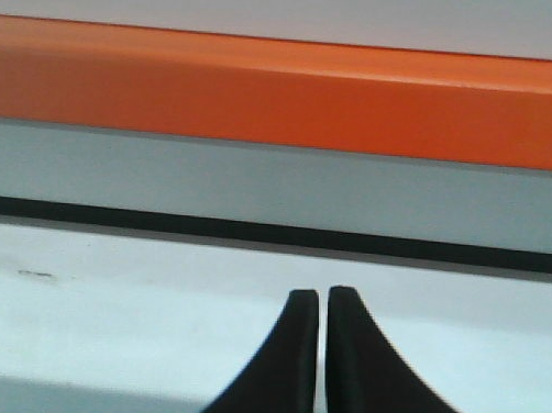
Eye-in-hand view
<question>My fingers vs the orange bar: how far apart, left to right in inches? Tell me briefly.</question>
<answer>Roughly 1.7 in to the right.</answer>
<question>Still short of the orange bar after the jaws advance 2.4 in straight ahead?</question>
<answer>no</answer>
<question>Is the orange bar higher or lower than the gripper's aim point in the wrist camera, and by what distance in inches? Tell me briefly.</question>
<answer>Just 1.6 in up.</answer>
